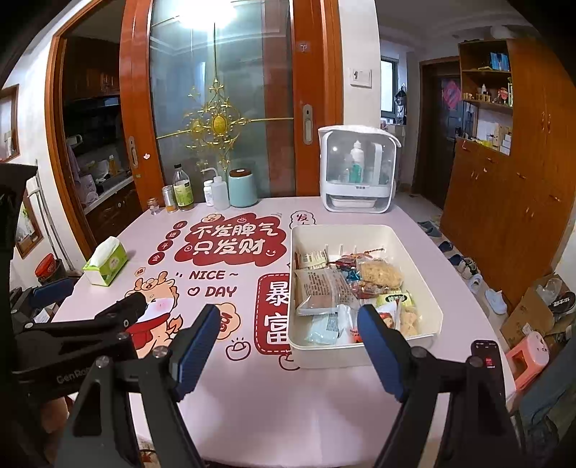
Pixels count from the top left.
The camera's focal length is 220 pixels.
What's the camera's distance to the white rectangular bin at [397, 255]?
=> about 451 mm
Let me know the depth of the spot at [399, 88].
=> about 2345 mm
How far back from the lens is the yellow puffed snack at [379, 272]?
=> about 406 mm
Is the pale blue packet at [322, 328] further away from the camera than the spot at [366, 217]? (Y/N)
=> N
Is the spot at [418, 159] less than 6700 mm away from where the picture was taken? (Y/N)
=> Y
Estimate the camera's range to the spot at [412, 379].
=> about 65 mm
